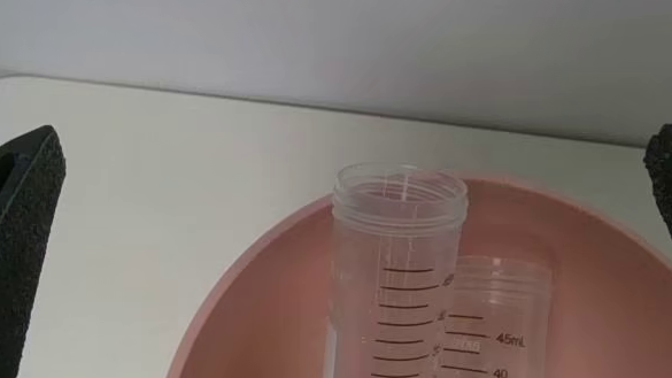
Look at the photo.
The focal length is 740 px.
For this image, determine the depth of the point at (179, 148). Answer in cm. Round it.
27 cm
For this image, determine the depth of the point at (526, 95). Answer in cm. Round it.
28 cm
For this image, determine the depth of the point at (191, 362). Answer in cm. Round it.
17 cm
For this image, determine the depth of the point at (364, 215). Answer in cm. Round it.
19 cm
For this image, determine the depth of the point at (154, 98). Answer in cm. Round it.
28 cm
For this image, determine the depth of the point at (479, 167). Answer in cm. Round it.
29 cm
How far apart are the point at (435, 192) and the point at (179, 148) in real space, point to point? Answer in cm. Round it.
11 cm
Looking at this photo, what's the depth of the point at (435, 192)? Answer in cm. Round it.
20 cm
